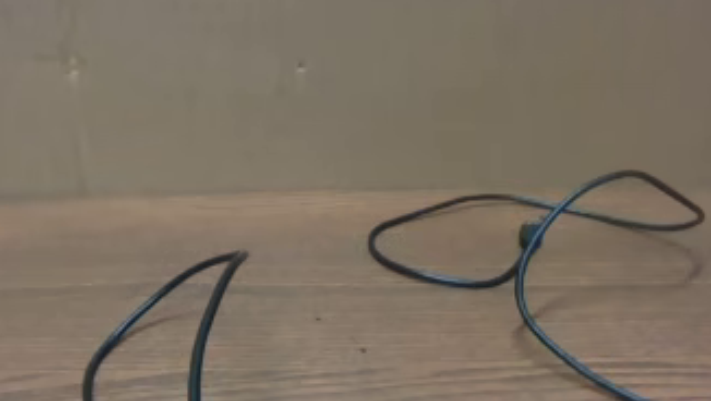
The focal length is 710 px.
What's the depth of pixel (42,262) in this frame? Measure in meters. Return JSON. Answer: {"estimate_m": 0.509}
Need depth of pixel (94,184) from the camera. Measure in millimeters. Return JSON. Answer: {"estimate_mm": 620}
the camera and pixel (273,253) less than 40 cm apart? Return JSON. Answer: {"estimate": false}
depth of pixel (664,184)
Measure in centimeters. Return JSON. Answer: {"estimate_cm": 65.4}
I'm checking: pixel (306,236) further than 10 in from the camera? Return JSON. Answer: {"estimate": true}
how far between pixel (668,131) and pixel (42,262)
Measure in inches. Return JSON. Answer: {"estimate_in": 21.1}
